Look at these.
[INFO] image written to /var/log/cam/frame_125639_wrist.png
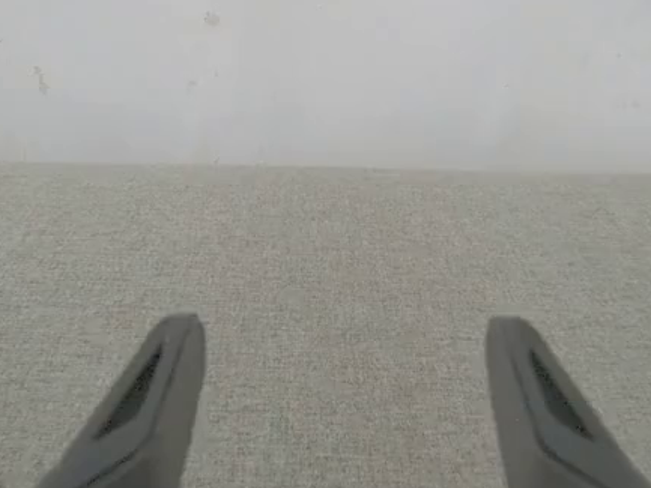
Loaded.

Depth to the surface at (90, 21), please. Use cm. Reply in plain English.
I'd say 50.7 centimetres.
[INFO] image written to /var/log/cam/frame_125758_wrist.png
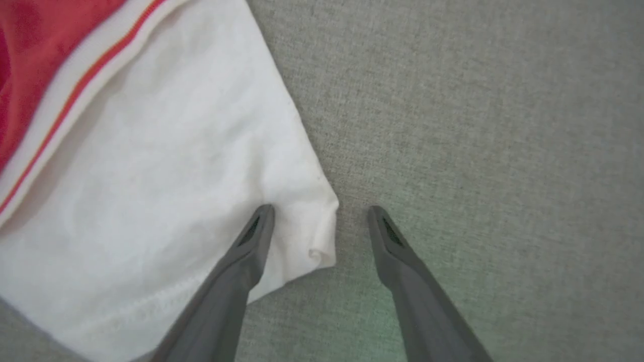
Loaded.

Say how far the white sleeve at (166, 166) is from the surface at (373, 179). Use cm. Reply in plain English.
Around 8.1 centimetres.
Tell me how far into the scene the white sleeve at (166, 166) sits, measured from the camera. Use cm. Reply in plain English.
That's 9.4 centimetres.
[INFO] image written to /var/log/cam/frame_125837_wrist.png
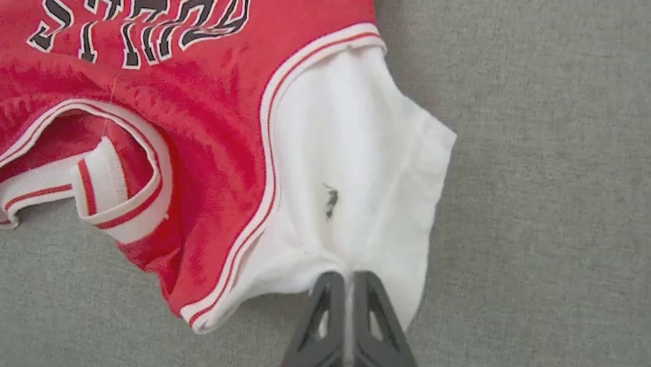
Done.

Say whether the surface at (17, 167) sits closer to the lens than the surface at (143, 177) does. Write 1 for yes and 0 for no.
0
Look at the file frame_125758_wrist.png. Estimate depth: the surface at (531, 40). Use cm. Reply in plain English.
Looks like 11.3 centimetres.
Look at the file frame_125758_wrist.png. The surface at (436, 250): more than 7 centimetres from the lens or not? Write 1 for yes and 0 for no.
1
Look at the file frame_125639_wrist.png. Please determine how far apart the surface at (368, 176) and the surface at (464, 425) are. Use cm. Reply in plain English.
19.9 centimetres
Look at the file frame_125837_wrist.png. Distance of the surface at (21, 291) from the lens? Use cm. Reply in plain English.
Approximately 24.1 centimetres.
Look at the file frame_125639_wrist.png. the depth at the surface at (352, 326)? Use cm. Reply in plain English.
That's 29.1 centimetres.
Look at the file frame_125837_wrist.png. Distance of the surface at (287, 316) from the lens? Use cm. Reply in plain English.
The surface at (287, 316) sits about 19.8 centimetres away.
